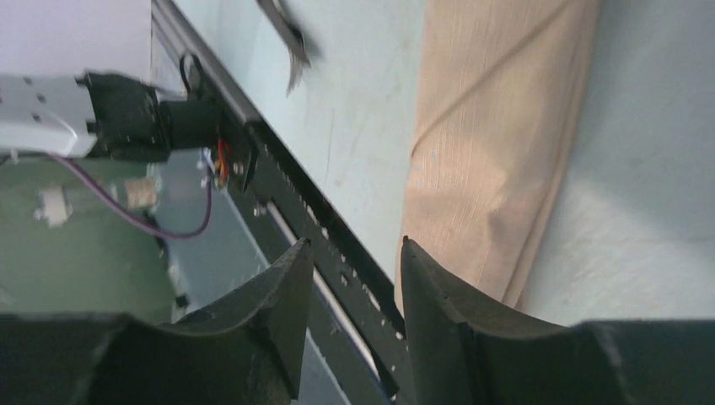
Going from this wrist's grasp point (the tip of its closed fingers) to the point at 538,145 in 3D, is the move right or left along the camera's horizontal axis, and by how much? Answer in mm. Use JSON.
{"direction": "right", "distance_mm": 86}

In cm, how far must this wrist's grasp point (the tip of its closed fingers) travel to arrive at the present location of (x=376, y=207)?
13.1

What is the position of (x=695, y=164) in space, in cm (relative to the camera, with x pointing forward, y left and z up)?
(13.8, -12.9, 1.5)

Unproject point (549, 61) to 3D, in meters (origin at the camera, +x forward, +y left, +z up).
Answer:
(0.156, -0.082, 0.061)

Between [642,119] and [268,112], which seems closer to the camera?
[642,119]

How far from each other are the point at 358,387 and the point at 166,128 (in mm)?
338

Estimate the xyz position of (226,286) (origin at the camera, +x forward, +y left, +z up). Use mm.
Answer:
(566, 210, -131)

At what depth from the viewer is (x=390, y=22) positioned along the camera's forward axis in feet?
0.775

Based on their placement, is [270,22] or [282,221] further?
[282,221]

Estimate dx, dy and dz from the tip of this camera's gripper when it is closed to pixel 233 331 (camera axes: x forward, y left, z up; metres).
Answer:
(-0.091, 0.019, -0.004)

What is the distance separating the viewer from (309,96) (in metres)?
0.319

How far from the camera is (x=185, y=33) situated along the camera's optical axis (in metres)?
0.510

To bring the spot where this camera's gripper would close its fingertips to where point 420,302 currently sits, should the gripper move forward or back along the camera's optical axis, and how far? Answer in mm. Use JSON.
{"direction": "back", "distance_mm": 52}

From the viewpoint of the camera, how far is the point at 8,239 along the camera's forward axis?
0.793m

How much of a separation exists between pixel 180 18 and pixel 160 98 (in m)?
0.186

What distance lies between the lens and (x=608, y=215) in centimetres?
16.3

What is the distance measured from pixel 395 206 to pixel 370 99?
0.259 feet

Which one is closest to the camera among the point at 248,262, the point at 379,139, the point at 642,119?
the point at 642,119

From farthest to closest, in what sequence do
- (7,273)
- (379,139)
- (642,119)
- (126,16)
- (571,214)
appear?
1. (7,273)
2. (126,16)
3. (379,139)
4. (571,214)
5. (642,119)

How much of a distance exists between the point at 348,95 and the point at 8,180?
727 mm

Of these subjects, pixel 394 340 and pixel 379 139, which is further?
pixel 394 340

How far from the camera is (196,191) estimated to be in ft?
1.979

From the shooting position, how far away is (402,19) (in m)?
0.229

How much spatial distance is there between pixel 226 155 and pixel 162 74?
0.296m

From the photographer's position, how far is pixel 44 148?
32.6cm

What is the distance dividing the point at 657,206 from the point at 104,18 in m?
0.754

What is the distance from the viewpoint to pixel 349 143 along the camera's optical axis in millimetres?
290
